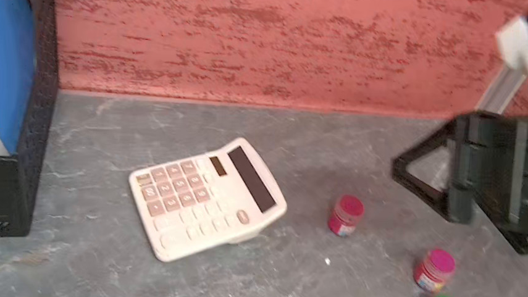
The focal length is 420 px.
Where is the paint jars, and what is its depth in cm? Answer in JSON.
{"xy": [434, 270], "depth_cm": 46.2}
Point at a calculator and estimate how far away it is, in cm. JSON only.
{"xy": [207, 197], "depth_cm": 45.2}
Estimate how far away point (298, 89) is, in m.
0.69
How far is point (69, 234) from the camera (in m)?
0.40
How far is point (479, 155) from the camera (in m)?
0.26
